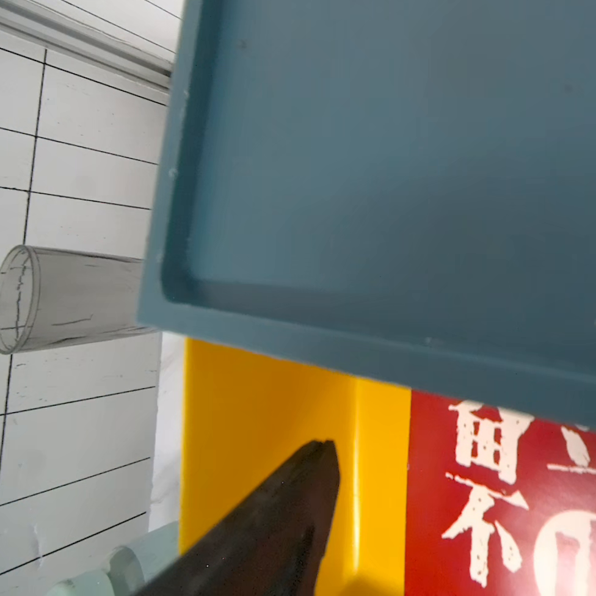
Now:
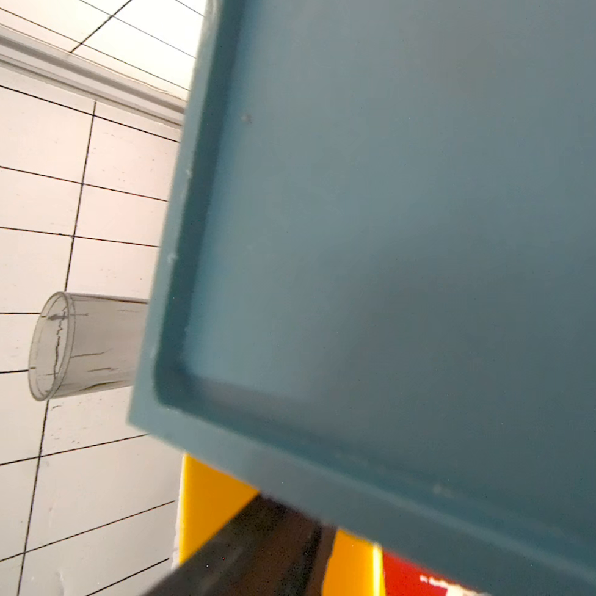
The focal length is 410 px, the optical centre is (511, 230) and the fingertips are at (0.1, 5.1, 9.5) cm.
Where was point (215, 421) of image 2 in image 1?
[225, 309]
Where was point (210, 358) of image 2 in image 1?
[215, 263]
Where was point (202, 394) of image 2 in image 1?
[208, 293]
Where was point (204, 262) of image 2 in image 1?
[203, 176]
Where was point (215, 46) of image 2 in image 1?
out of view
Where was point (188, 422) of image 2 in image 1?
[199, 312]
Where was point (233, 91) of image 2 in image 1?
[226, 18]
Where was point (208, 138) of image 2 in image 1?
[204, 60]
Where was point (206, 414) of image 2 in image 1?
[215, 306]
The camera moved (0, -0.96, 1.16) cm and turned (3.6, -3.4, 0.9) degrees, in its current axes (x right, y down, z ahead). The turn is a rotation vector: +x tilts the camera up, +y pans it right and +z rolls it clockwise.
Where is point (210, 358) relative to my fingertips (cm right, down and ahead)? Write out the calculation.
Same point in image 1: (215, 263)
Lens distortion: small, but non-square pixels can throw off triangulation
Depth by eye ≈ 8.6 cm
Right of the camera ≈ -6.3 cm
Down from the camera ≈ 2.5 cm
Offset = (right, down, depth) - fingertips = (-6.3, 2.5, 8.6) - (0.1, 5.1, 9.5) = (-6.4, -2.6, -0.9) cm
Between the fingers? no
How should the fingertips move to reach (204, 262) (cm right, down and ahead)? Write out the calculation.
Same point in image 1: (203, 176)
Lens distortion: small, but non-square pixels can throw off triangulation
Depth by eye ≈ 9.2 cm
Right of the camera = (x - centre x) * depth / focal length = (204 - 511) * 9.2 / 410 = -6.9 cm
Down from the camera = (y - centre y) * depth / focal length = (262 - 230) * 9.2 / 410 = 0.7 cm
Offset = (right, down, depth) - fingertips = (-6.9, 0.7, 9.2) - (0.1, 5.1, 9.5) = (-7.0, -4.4, -0.3) cm
Between the fingers? no
